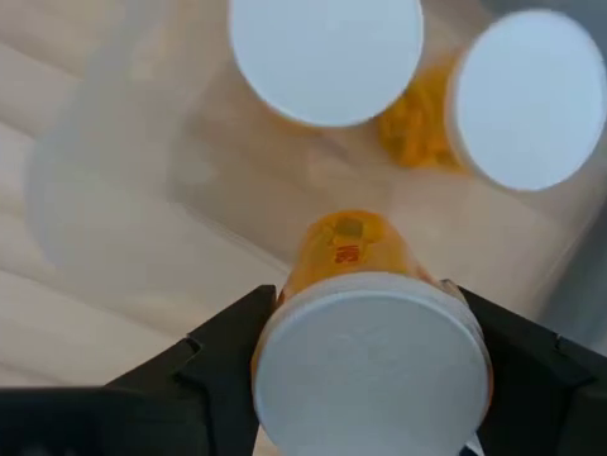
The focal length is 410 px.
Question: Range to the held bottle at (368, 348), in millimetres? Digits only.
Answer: 70

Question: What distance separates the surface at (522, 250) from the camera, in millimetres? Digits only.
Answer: 189

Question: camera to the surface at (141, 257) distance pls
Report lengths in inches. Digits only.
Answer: 6.6

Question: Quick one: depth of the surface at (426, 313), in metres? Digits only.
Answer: 0.068

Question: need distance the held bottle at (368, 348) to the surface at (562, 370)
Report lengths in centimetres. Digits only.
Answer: 3.0

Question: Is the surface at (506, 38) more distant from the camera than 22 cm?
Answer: No

